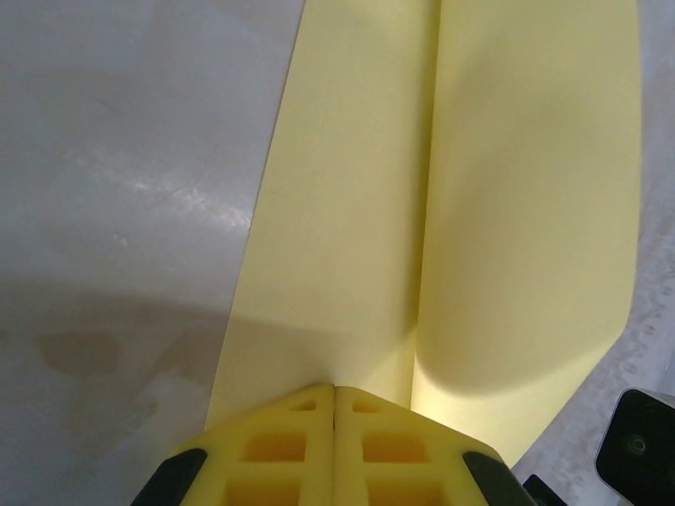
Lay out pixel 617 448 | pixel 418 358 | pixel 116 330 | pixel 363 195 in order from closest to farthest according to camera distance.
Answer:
pixel 116 330 → pixel 363 195 → pixel 418 358 → pixel 617 448

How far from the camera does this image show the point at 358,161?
0.261 feet

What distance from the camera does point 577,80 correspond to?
88 millimetres

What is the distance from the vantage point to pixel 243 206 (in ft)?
0.216

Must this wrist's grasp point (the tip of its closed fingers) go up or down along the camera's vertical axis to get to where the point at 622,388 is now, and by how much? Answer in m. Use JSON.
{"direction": "down", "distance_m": 0.076}

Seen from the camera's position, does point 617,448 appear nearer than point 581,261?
No

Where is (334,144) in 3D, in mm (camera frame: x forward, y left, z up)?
(74, -1, 20)

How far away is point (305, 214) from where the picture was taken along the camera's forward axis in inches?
2.92

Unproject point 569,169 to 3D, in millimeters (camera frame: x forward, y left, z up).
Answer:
(89, -51, 19)

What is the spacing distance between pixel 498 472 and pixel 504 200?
2.19 inches

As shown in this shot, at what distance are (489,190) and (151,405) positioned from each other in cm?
7.9

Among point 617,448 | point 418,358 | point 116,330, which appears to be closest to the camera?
point 116,330

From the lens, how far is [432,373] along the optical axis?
103mm

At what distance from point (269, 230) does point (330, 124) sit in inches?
0.84

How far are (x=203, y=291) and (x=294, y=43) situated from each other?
0.135ft

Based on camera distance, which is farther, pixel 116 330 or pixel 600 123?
pixel 600 123

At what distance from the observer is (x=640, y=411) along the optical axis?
0.161 meters

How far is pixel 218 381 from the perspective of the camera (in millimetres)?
73

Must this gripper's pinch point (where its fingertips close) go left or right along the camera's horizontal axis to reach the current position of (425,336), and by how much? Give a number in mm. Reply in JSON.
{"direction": "right", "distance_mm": 23}

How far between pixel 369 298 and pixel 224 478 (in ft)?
0.157

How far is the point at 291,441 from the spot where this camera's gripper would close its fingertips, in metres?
0.023

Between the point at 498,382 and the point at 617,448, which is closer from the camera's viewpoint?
the point at 498,382

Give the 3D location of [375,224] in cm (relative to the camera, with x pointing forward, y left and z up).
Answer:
(8.8, -1.0, 0.7)

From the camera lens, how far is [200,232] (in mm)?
63

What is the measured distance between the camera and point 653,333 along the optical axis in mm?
358

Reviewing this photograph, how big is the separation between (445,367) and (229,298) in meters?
0.057

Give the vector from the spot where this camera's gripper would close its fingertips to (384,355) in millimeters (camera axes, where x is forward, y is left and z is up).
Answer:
(9, -13, 10)
